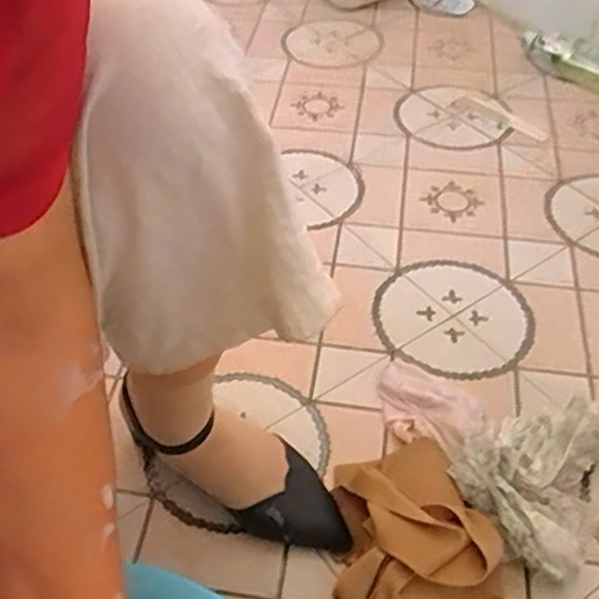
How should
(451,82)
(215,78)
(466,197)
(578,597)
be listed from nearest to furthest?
(215,78), (578,597), (466,197), (451,82)

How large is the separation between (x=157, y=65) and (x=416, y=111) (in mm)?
861

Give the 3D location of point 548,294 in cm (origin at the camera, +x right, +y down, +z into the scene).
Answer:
(28.9, -0.5, 83.5)

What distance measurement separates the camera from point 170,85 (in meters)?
0.296

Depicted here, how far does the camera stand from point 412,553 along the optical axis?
55.3cm

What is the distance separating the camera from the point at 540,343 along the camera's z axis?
78.2cm

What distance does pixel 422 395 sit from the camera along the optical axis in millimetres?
715

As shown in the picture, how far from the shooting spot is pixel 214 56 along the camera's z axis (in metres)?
0.308

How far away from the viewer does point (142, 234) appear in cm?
33.3

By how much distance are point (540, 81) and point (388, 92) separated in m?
0.242

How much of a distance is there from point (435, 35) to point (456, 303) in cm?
63.5

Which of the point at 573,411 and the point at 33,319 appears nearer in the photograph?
the point at 33,319

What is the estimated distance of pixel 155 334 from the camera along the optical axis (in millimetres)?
412

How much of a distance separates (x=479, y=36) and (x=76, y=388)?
1104mm

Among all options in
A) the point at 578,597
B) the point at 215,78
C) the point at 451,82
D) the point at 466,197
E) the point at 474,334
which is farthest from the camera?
the point at 451,82

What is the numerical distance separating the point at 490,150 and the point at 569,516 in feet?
1.913

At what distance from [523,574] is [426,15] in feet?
3.379

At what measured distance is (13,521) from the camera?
34.1cm

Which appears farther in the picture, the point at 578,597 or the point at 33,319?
the point at 578,597

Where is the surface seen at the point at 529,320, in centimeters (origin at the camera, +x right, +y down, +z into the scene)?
(26.1, 2.4, 81.1)

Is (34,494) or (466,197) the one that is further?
(466,197)

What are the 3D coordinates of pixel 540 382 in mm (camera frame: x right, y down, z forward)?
(253, 88, 749)

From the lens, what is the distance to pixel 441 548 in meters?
0.551
